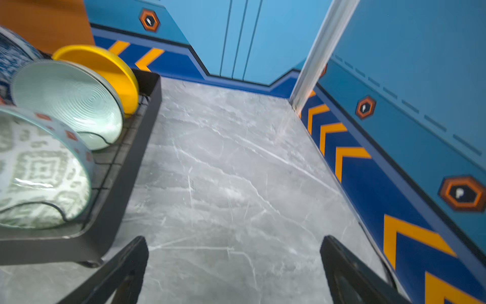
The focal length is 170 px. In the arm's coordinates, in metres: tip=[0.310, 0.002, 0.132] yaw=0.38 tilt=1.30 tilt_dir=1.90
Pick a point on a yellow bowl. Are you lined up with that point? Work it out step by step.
Yellow bowl: pixel (93, 57)
Where the gripper would land if lowered straight down: (209, 293)
Offset right in the picture: about -0.206 m
Offset up in the picture: about 0.230 m
Picture right, in the arm's axes = (cos(yaw), sin(yaw)) = (cos(0.38), sin(0.38)) = (0.929, 0.371)
Picture up, in the arm's axes = (-sin(yaw), cos(yaw)) = (-0.371, 0.929)
Move = offset right * picture right + offset up * picture up = -0.206 * (0.929, 0.371) + 0.230 * (-0.371, 0.929) = (-0.277, 0.137) m
Target = tip + move = (0.310, 0.002) + (-0.277, 0.137) = (0.033, 0.139) m
Distance to move = sqrt((-0.277)^2 + 0.137^2) = 0.309 m
Lined up (within 0.02 m)? 0.309 >= 0.02, so no
